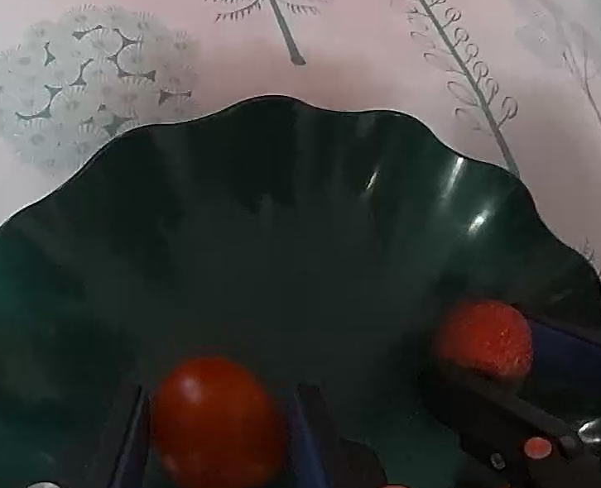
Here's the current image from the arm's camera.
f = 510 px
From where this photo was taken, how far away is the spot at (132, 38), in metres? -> About 0.191 m
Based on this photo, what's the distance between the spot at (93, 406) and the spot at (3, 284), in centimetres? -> About 4.4 cm
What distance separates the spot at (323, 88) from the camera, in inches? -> About 8.0 in
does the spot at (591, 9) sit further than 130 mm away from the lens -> Yes
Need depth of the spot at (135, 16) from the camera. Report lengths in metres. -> About 0.196 m
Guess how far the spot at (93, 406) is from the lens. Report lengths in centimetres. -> About 13.2 cm
